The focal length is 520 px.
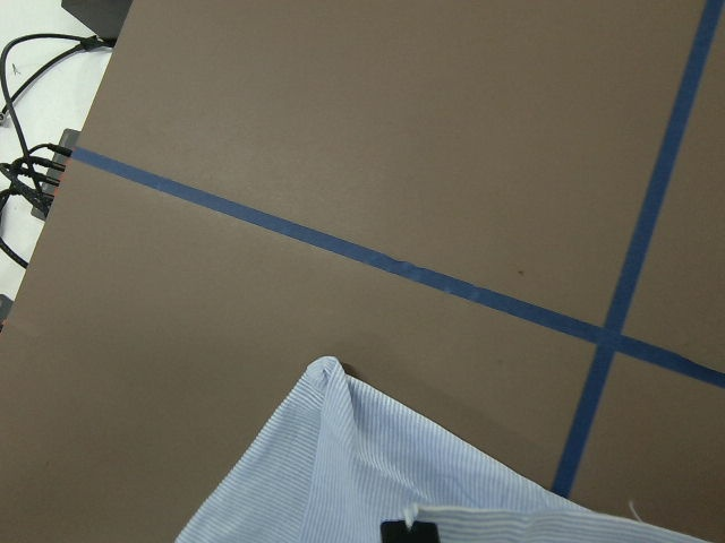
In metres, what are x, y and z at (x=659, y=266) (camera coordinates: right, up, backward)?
(0.169, 0.002, -0.300)

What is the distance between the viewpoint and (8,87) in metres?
0.566

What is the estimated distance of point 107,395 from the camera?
14.47 inches

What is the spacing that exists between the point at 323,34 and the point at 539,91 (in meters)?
0.155

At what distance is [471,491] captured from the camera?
300 millimetres

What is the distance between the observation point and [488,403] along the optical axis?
0.310 metres

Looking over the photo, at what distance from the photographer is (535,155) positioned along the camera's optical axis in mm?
325

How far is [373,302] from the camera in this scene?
1.096 ft

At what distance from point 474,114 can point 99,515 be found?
1.203 feet

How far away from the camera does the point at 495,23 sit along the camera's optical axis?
343 millimetres

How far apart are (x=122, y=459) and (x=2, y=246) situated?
0.919ft

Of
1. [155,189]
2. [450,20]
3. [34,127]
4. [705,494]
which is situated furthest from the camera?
[34,127]

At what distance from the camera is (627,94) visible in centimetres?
31.8

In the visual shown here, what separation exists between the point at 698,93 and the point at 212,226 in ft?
1.047

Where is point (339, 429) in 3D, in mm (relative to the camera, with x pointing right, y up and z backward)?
(-15, -98, -320)

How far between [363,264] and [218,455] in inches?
6.18

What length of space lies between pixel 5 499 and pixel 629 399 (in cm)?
42.4

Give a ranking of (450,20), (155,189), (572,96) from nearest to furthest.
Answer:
1. (572,96)
2. (450,20)
3. (155,189)

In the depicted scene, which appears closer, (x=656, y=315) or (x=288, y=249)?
(x=656, y=315)

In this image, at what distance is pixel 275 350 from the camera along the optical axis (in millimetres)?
344

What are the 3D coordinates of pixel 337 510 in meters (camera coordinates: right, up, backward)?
(-0.016, -0.145, -0.315)

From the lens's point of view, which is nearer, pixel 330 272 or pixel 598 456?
pixel 598 456
